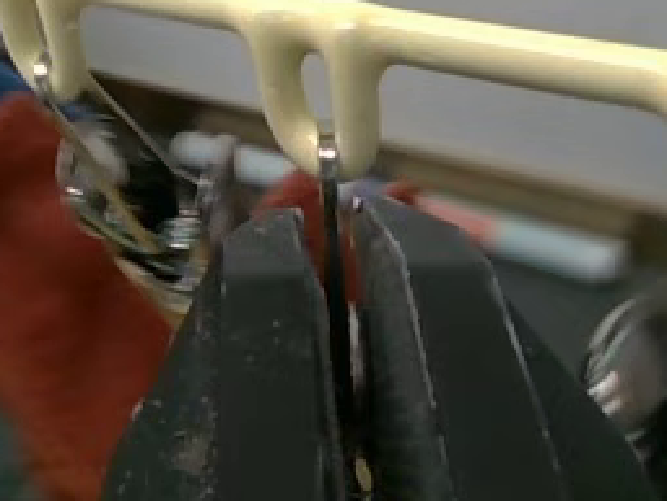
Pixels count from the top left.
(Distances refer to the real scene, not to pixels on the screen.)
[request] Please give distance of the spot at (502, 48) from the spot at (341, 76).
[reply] 1.5 centimetres
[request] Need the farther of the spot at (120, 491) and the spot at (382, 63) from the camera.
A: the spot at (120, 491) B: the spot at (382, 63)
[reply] B
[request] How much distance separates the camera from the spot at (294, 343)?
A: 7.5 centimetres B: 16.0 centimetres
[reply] A
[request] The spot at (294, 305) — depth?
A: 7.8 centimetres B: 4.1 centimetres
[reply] A
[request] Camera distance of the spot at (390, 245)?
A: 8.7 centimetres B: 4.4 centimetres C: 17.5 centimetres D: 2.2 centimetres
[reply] A
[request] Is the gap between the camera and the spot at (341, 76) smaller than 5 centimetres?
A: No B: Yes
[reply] A
